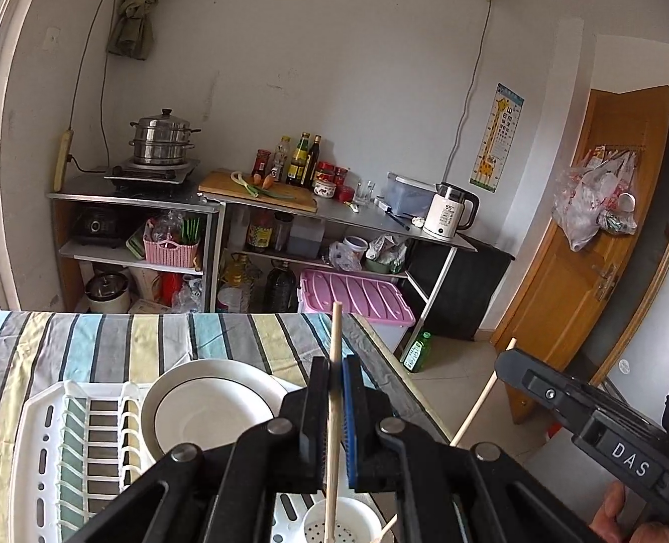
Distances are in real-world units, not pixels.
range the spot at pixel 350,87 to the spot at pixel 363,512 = 1.6 metres.
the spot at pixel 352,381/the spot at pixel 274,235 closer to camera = The spot at pixel 352,381.
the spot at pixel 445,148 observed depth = 1.6 metres.
